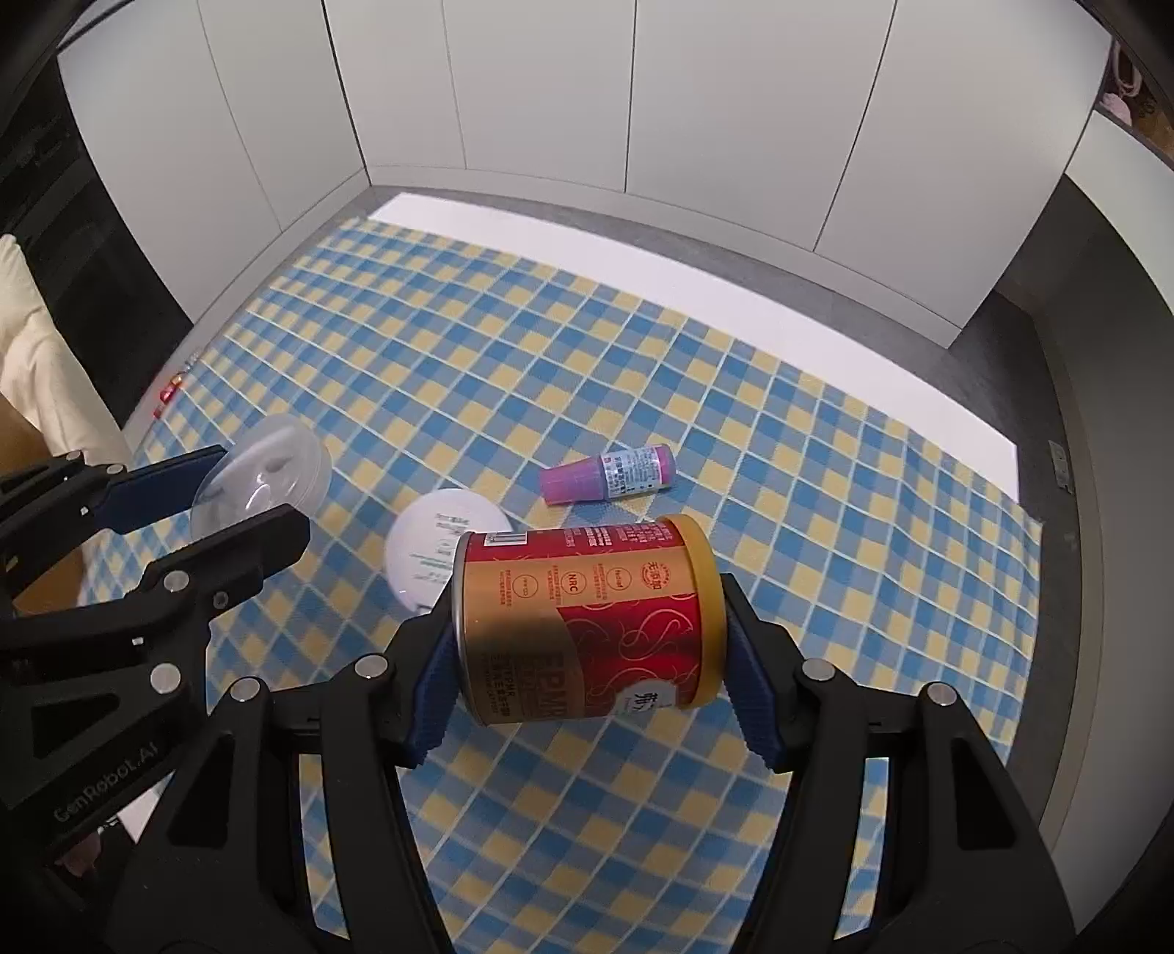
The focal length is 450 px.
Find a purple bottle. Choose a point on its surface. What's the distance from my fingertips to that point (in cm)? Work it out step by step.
Where the fingertips would meet: at (593, 587), depth ≈ 12.9 cm
Purple bottle: at (650, 468), depth ≈ 18.9 cm
Forward = object depth − fingertip depth = 18.9 − 12.9 = 6.0 cm
Right of the fingertips ≈ 2.4 cm
Down from the fingertips ≈ -3.4 cm
Distance = √(forward² + right² + down²) = √(6.0² + 2.4² + (-3.4)²) = 7.3 cm
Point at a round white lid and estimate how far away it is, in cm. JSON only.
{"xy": [422, 541], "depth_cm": 17.4}
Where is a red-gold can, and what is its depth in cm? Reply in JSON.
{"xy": [577, 621], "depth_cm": 9.3}
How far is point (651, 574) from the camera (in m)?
0.100
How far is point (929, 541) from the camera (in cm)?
18.8
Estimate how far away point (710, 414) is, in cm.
22.1
